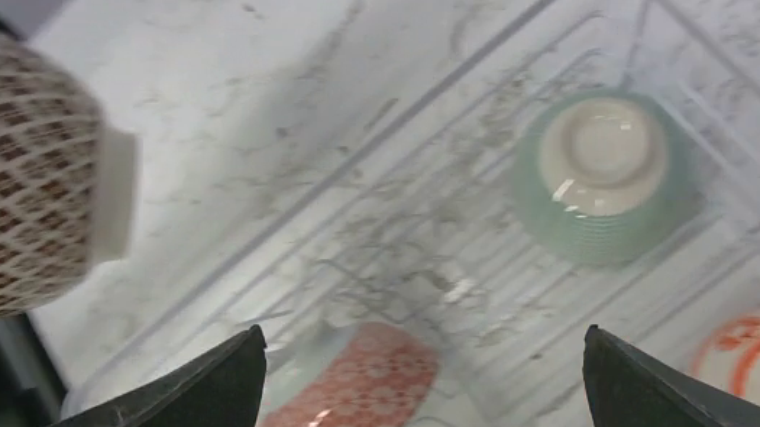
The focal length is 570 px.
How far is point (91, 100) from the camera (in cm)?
21.9
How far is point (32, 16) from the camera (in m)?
0.586
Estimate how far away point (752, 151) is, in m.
0.358
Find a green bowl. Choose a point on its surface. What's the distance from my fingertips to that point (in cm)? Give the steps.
Where the fingertips would meet: pixel (423, 346), depth ≈ 14.9 cm
Green bowl: pixel (592, 241), depth ≈ 32.8 cm
Ahead = object depth − fingertip depth = 32.8 − 14.9 = 17.9 cm
Right of the fingertips ≈ 9.6 cm
Down from the fingertips ≈ -3.6 cm
Total distance = √(ahead² + right² + down²) = √(17.9² + 9.6² + (-3.6)²) = 20.6 cm
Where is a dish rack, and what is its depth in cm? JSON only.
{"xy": [408, 238], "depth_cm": 41.2}
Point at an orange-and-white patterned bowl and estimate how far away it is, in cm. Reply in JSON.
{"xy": [353, 382], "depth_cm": 28.1}
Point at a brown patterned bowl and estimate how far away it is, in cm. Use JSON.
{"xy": [51, 172], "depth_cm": 19.2}
